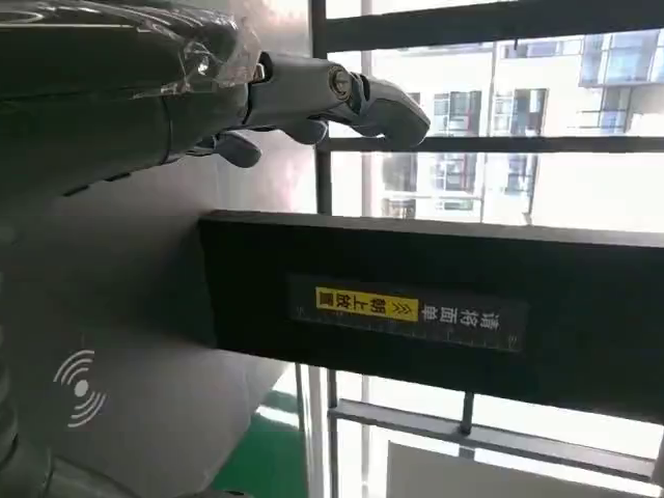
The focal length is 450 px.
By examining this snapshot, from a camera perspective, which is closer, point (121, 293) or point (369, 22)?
point (121, 293)

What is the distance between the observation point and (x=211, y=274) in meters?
0.436

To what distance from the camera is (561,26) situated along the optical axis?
1955 mm

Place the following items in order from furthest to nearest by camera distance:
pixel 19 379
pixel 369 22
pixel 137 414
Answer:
pixel 369 22 > pixel 137 414 > pixel 19 379

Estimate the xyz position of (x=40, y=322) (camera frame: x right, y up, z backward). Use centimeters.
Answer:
(-18.0, -4.5, -26.4)

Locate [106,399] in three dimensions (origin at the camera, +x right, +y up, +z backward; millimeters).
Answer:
(-170, -114, -324)

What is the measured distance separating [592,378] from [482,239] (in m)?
0.141

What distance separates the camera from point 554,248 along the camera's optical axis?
1.096 feet

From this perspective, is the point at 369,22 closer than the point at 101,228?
No

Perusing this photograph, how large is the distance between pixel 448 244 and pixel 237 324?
220 mm

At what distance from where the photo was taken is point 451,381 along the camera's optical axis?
38.9 cm

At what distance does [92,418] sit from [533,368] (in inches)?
13.48

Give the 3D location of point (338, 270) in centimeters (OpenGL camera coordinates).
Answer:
(0.5, -1.9, -38.8)

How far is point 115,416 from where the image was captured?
0.334m

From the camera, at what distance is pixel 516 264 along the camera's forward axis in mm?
345

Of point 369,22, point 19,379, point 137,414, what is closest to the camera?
point 19,379

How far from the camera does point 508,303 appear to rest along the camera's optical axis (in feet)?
1.167

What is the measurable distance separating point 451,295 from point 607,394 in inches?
5.61

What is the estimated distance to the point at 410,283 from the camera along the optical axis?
37.3 cm

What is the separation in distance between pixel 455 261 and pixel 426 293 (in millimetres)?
36

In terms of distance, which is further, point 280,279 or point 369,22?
point 369,22

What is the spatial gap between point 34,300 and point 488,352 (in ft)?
1.094

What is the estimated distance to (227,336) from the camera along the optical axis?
0.450m
